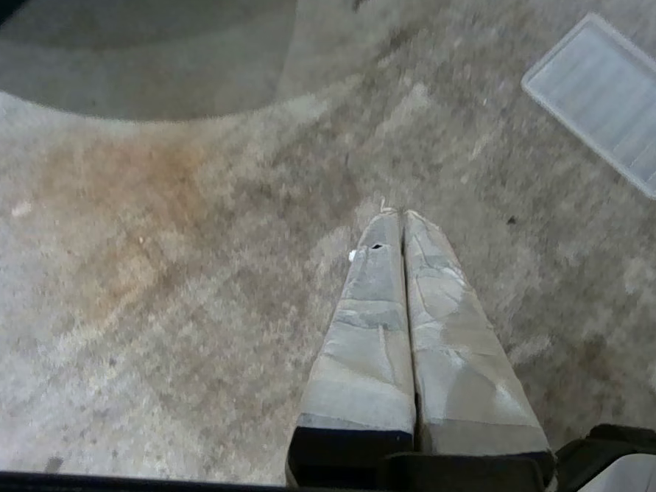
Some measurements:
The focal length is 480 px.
> So how far away from us is point (x=89, y=373) in this picture? Measure in millimetres. Leave out the unit.
624
> I'd like the distance from the camera to point (x=509, y=29). Measure in millimetres. Leave out the unit.
737
> How far apart are point (x=89, y=373) and the brownish stain @ (x=126, y=199) in real space, point to point? Measure in millimetres. Leave out the unit.
237
> Find the distance between point (x=509, y=29) and point (x=76, y=257). Measure in millimetres. Leave out the unit.
724
> Estimate how far from the lens the brownish stain @ (x=126, y=199) is. Measure in millimetres. Leave out the unit.
680
